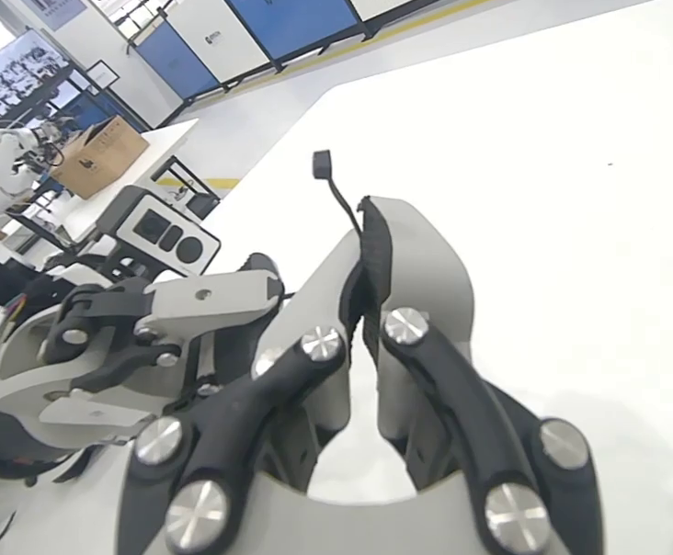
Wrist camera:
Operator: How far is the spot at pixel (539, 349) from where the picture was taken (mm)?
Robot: 224 mm
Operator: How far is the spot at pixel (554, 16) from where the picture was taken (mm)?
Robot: 1516 mm
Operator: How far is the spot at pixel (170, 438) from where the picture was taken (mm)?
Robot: 79 mm
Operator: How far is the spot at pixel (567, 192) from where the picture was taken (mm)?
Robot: 272 mm
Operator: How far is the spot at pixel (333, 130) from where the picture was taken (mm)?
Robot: 581 mm
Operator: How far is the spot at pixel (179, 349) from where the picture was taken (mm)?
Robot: 199 mm
